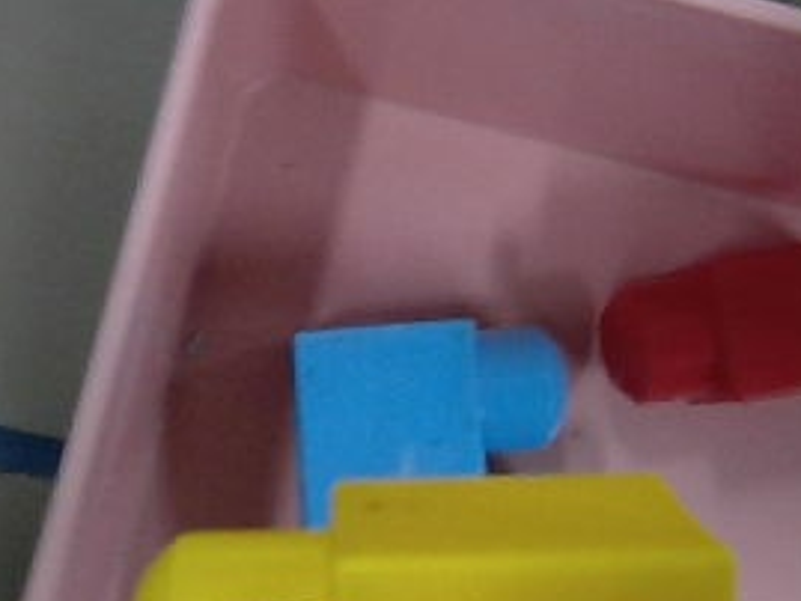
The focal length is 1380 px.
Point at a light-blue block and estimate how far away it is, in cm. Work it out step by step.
Position in the image: (409, 400)
Edge pixels: (299, 429), (563, 407)
Apparent size = sqrt((563 - 299)**2 + (429 - 407)**2) = 265 px
Actual size ~ 5.7 cm
Distance = focal length * actual size / apparent size = 1380 * 5.7 / 265 = 29.7 cm
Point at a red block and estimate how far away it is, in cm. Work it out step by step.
Position in the image: (772, 319)
Edge pixels: (732, 257), (758, 398)
Apparent size = sqrt((758 - 732)**2 + (398 - 257)**2) = 143 px
Actual size ~ 3.1 cm
Distance = focal length * actual size / apparent size = 1380 * 3.1 / 143 = 29.9 cm
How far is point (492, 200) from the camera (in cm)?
32.3
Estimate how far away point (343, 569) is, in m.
0.128
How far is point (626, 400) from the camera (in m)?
0.324
